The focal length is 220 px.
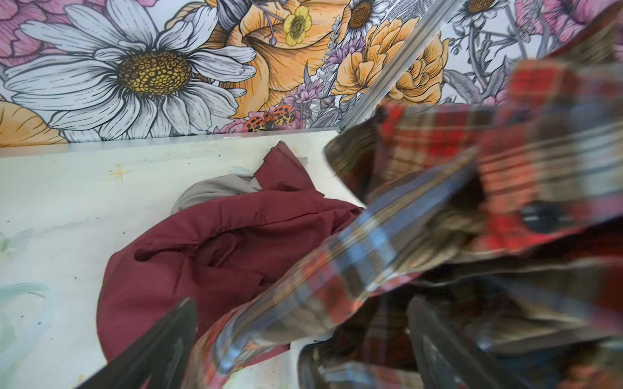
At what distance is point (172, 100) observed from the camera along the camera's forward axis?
407 millimetres

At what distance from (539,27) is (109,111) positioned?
791 millimetres

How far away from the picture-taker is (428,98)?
1.906 ft

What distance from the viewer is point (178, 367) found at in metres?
0.080

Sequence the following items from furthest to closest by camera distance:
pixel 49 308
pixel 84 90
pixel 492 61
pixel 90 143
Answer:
pixel 492 61
pixel 90 143
pixel 84 90
pixel 49 308

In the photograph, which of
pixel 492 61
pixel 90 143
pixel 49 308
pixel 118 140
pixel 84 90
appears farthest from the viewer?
pixel 492 61

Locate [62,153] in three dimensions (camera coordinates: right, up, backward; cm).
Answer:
(-39.1, 5.1, -35.4)

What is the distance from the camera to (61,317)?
0.271 m

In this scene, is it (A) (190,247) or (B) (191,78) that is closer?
(A) (190,247)

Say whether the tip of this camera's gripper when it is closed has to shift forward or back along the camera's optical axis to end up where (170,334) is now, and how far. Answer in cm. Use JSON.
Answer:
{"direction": "back", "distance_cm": 1.9}

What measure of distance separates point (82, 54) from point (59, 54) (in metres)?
0.022

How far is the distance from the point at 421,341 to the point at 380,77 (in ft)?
2.242

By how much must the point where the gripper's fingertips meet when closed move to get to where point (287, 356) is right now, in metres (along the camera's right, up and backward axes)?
(-0.026, -0.207, -0.262)

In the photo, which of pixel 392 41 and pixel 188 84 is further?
pixel 392 41

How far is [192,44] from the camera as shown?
1.136 feet

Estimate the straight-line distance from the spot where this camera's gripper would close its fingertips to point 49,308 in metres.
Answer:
0.370

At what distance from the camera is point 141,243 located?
0.872 ft

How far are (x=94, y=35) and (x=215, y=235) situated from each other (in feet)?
0.960

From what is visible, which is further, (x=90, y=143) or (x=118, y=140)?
(x=118, y=140)

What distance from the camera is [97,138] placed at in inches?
15.71

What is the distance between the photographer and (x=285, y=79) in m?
0.492

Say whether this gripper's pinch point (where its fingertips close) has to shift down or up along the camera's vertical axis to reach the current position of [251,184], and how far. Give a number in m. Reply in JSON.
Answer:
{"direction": "up", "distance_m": 0.056}

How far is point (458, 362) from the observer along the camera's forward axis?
6.8cm

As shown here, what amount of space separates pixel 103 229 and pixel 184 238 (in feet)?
0.486

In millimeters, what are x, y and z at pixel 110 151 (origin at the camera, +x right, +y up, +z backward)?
(-343, 60, -389)

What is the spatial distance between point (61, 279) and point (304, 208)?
0.340m

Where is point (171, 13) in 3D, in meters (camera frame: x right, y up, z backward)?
(-0.184, 0.225, -0.302)
